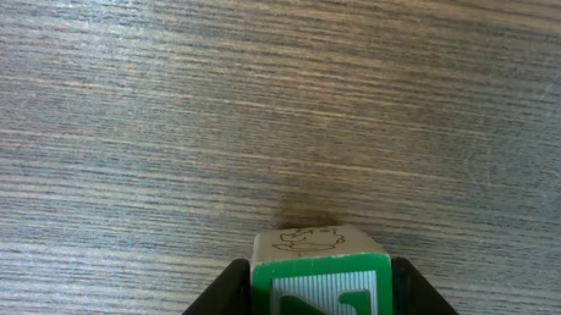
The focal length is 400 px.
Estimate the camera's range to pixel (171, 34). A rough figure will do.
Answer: 11cm
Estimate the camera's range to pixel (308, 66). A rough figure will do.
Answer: 11cm
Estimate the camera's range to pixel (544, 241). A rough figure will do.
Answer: 12cm
